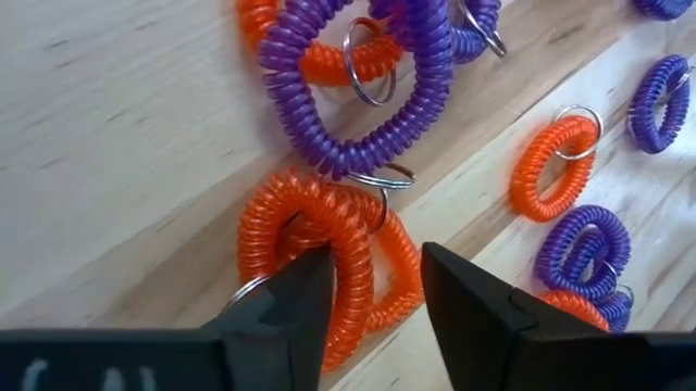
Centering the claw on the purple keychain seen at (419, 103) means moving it 0.3 in right and 1.9 in up.
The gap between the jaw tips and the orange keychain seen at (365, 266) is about 0.5 in.
